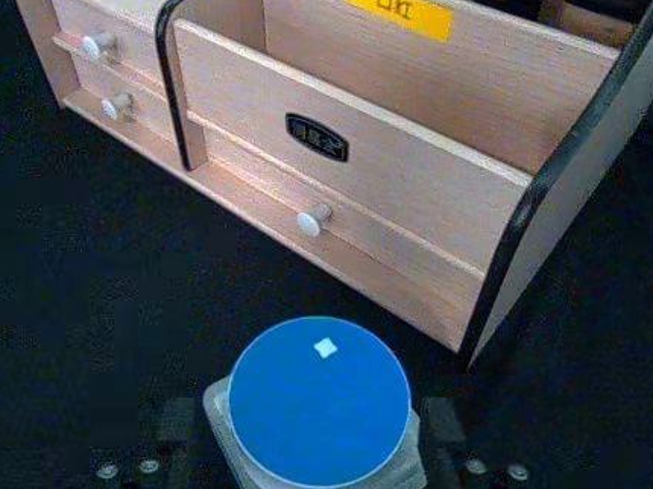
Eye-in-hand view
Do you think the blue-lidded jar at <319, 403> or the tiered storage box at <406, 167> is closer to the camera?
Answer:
the blue-lidded jar
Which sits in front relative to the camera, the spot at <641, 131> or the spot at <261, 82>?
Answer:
the spot at <261, 82>
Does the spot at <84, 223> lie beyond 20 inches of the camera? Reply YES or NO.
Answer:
NO
